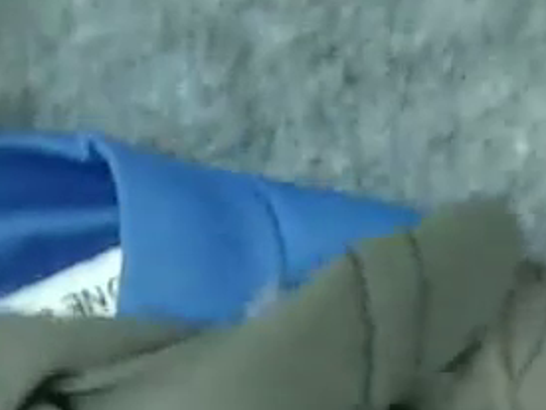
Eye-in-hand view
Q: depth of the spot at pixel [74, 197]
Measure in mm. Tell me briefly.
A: Approximately 109 mm.
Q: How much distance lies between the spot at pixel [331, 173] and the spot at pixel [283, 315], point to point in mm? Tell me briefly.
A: About 25 mm apart.
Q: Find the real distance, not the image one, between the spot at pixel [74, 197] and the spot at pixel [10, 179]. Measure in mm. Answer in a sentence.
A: It comes to 8 mm.
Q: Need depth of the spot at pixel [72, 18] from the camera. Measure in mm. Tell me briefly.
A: Close to 105 mm.
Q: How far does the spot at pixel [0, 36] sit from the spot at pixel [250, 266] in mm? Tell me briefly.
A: Straight line: 40 mm.
